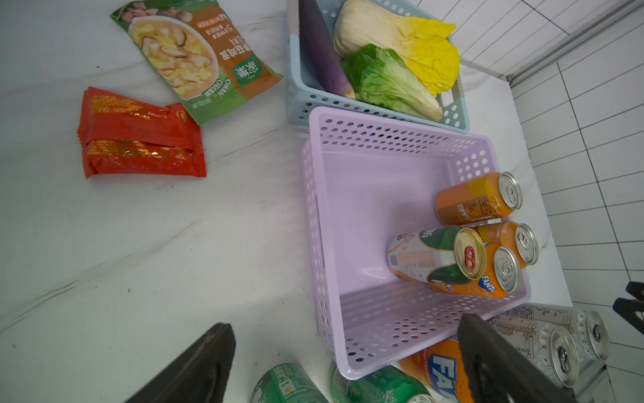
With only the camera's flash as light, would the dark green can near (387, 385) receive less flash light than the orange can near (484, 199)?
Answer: no
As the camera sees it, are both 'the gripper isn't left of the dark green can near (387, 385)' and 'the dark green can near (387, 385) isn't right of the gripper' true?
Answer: no
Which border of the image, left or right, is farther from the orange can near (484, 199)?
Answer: left
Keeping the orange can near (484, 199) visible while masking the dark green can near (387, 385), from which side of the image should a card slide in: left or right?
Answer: left
